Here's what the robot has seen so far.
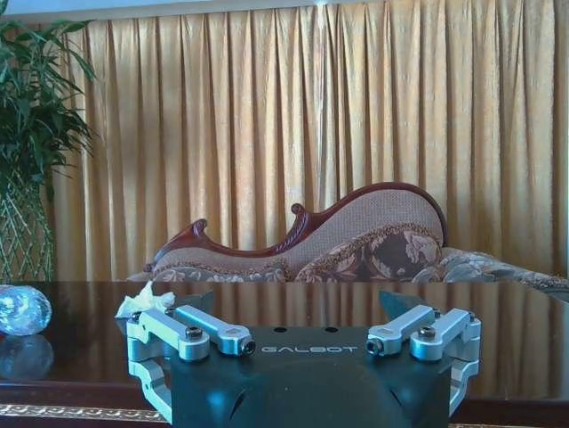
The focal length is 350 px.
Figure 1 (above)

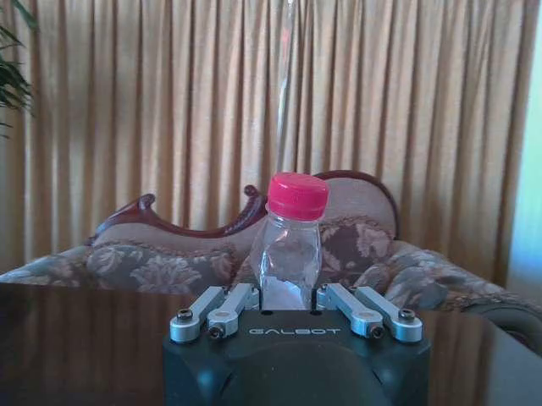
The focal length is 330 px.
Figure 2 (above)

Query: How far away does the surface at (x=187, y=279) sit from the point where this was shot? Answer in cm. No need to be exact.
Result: 153 cm.
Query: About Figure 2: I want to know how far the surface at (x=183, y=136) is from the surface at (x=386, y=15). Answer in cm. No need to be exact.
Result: 161 cm.
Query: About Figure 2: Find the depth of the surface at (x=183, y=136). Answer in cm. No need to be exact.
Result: 229 cm.
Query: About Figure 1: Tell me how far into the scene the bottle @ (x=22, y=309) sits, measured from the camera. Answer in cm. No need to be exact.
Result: 48 cm.
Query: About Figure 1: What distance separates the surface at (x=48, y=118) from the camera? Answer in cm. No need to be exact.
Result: 191 cm.
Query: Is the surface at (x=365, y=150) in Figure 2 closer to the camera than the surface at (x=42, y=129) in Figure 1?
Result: No.
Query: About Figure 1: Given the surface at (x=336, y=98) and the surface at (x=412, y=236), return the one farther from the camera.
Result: The surface at (x=336, y=98).
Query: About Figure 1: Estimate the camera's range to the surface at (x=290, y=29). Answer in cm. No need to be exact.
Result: 244 cm.
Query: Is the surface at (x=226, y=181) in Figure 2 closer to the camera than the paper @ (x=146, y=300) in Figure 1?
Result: No.
